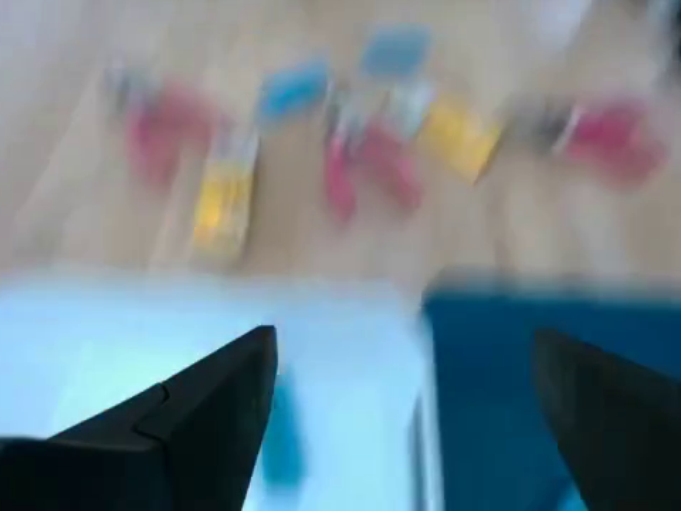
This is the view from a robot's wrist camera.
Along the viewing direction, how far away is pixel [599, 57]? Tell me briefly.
Maybe 47.2 centimeters.
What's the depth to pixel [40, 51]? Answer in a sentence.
It's 41.5 centimeters away.
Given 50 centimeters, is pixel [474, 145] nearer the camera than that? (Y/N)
Y
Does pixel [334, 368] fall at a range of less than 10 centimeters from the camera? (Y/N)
N
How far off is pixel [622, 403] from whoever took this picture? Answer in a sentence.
It's roughly 7.2 centimeters from the lens.
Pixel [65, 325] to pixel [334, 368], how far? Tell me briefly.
approx 13.3 centimeters
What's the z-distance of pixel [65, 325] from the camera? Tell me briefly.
Close to 21.7 centimeters.
